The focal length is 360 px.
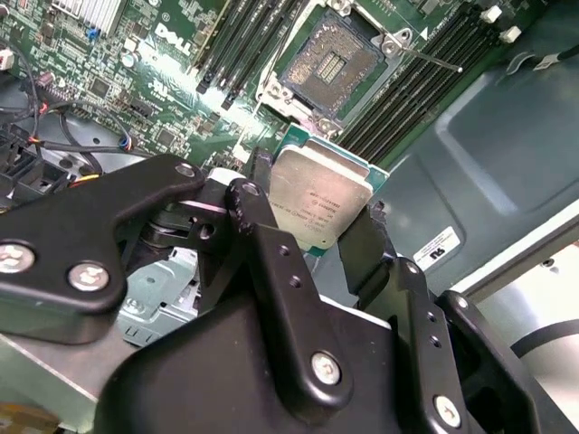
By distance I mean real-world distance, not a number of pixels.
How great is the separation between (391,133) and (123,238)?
243 millimetres

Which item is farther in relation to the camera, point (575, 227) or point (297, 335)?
point (575, 227)

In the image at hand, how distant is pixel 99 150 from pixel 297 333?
0.889 ft

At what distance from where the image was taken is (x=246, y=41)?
0.245 meters

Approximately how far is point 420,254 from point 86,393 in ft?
0.660

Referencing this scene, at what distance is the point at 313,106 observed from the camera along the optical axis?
27.0cm

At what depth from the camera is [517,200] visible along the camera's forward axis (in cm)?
18.3

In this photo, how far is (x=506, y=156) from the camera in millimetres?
206

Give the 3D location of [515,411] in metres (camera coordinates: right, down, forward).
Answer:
(0.055, 0.048, 0.086)

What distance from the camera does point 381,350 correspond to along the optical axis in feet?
0.279

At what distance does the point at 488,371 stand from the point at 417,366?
0.034 metres

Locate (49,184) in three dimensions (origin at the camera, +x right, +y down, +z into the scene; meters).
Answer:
(-0.164, -0.021, 0.243)

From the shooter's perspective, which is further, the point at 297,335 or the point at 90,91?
the point at 90,91

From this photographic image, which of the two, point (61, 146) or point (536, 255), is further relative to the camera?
point (61, 146)

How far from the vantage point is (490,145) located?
22.1 centimetres

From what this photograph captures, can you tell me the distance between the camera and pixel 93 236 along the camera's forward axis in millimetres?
69

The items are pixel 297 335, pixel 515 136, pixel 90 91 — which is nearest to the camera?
pixel 297 335

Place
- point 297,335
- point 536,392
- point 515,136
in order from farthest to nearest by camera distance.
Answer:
1. point 515,136
2. point 536,392
3. point 297,335

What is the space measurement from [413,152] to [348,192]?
0.534ft

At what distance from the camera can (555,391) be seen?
0.286m

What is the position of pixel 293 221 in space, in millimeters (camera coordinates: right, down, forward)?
(2, 3, 153)

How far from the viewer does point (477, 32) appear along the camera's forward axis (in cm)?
23.9

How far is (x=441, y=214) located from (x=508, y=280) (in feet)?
0.209
